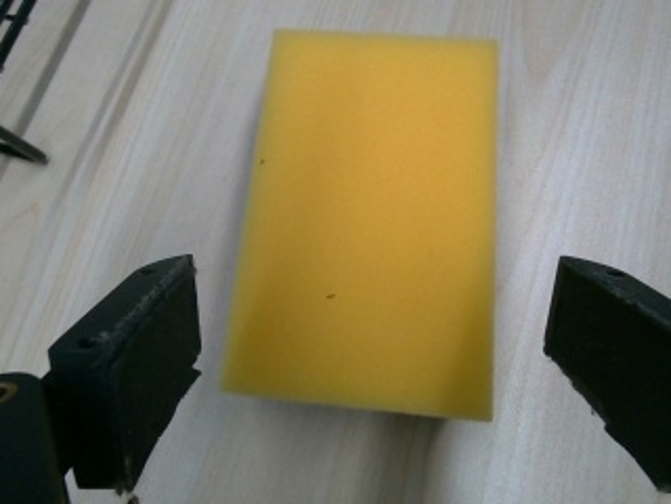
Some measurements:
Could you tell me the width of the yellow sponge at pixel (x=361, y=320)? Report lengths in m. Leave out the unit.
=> 0.067
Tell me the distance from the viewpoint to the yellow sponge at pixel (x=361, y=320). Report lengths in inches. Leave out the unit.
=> 4.6
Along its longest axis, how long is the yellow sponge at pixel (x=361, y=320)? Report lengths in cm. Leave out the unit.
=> 10.6
